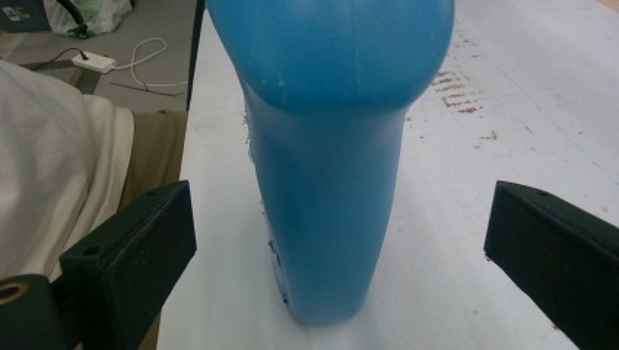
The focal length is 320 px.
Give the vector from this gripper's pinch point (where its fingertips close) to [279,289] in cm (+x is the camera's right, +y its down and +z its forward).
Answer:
(-2.5, 5.8, 6.4)

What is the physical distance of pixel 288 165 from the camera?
0.238 ft

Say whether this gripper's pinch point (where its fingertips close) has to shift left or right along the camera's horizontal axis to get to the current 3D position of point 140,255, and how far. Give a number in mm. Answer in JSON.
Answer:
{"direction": "left", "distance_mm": 45}

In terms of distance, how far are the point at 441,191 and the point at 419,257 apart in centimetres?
5.5

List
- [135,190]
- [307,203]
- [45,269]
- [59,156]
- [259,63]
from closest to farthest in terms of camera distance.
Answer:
[259,63] → [307,203] → [45,269] → [59,156] → [135,190]

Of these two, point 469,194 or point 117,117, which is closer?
point 469,194

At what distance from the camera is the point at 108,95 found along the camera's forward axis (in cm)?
131.0

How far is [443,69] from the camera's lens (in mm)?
315

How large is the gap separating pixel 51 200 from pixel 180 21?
1.785 metres

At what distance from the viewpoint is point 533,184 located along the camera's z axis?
220 millimetres

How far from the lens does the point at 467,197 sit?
0.703 ft

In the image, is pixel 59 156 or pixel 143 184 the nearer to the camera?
pixel 59 156

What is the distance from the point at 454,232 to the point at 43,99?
1.162 ft

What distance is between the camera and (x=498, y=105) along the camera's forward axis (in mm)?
276

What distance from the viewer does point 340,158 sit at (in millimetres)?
68

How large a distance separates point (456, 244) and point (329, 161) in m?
0.157

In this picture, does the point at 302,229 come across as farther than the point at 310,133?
Yes

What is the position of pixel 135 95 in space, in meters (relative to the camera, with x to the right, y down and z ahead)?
(-0.719, -0.326, 1.305)

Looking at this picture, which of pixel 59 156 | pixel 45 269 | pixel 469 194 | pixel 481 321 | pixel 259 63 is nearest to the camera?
pixel 259 63

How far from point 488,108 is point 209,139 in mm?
239

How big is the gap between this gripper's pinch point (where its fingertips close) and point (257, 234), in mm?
104

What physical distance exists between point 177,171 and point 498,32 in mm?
403

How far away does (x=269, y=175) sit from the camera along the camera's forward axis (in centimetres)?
8.0

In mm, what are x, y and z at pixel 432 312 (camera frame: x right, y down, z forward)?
(66, 73, 167)

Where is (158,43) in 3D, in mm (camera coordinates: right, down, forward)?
(-758, -662, 1587)

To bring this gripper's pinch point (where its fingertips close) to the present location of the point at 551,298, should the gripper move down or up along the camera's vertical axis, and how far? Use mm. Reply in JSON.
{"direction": "down", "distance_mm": 22}

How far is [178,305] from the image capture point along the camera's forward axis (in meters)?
0.174
